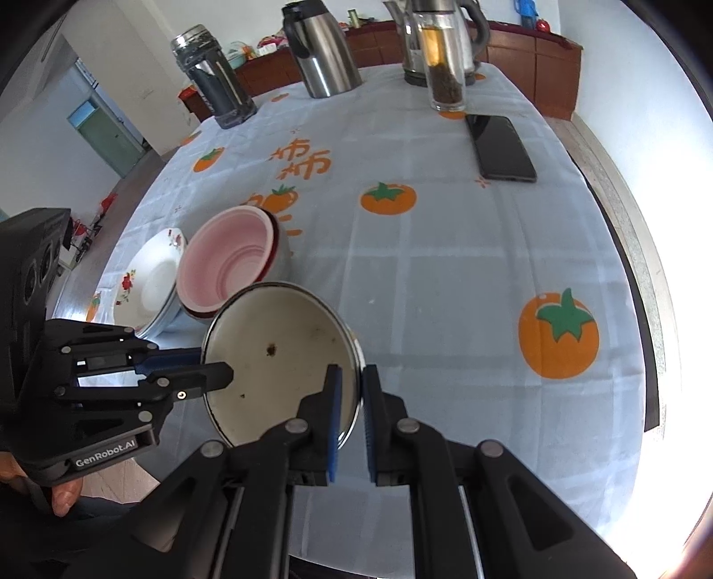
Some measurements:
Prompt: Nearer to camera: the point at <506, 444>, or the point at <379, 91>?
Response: point at <506, 444>

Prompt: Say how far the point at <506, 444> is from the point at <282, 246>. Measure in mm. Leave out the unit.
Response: 246

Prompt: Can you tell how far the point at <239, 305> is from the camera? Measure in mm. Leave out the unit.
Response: 162

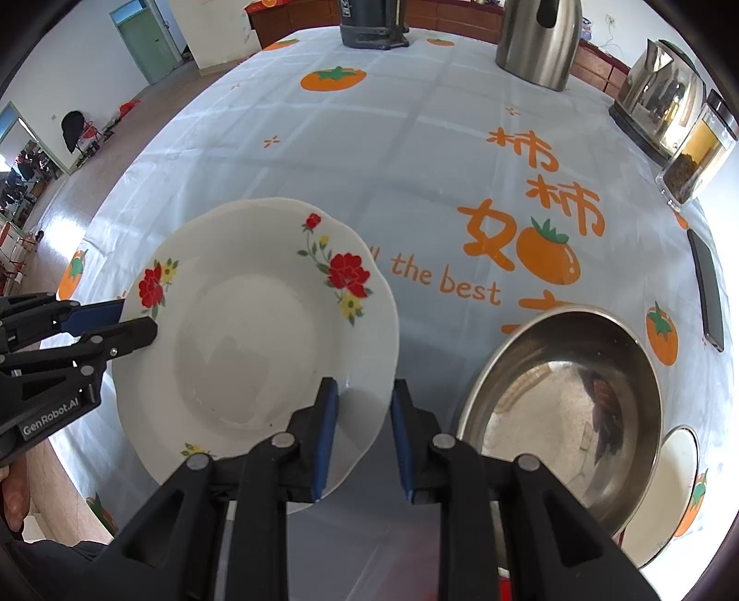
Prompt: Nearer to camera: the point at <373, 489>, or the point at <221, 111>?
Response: point at <373, 489>

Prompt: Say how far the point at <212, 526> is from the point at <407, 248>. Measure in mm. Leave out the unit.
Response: 179

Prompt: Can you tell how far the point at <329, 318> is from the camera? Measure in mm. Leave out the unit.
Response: 143

